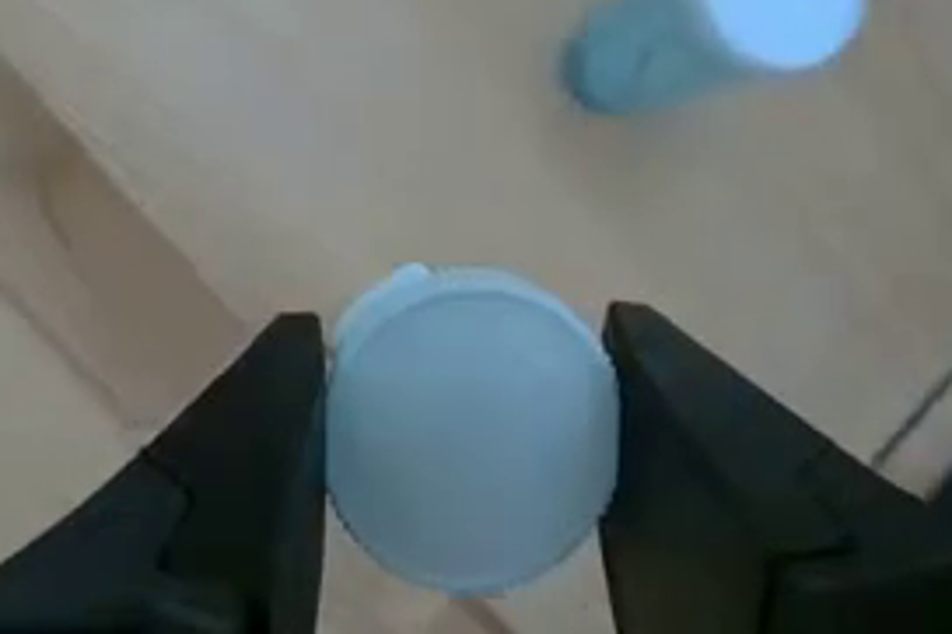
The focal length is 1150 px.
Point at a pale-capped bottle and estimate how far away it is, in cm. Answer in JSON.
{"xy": [474, 425], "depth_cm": 9.3}
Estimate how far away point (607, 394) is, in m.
0.090
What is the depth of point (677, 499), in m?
0.070
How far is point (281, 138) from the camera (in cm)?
21.3
